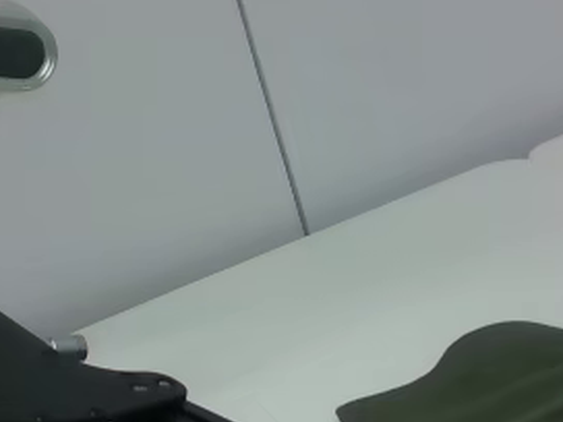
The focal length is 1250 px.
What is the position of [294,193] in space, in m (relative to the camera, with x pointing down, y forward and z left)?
(-0.013, 0.934, -0.010)

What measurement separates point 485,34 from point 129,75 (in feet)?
0.88

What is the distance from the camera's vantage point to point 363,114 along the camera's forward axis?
0.94 metres

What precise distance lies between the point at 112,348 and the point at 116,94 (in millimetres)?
180

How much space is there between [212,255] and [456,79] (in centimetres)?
22.3

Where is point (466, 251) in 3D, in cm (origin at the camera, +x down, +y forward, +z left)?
(2.6, 79.6, -11.5)

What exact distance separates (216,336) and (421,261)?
5.43 inches

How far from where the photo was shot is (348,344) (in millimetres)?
714

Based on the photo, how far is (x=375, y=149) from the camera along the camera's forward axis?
94.6 centimetres

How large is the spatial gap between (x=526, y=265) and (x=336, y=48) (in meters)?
0.25

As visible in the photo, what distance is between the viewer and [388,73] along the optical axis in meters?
0.93

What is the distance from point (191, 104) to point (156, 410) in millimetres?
556

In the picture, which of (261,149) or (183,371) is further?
(261,149)

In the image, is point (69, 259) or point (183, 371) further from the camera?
point (69, 259)

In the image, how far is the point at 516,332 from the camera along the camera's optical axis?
0.66 m

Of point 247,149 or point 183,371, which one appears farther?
point 247,149

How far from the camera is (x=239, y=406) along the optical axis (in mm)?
678

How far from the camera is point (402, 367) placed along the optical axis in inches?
26.17

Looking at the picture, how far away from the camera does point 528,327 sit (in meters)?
0.66

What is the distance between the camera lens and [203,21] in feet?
2.88

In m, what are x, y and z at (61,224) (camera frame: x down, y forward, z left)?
(0.009, 0.880, 0.156)
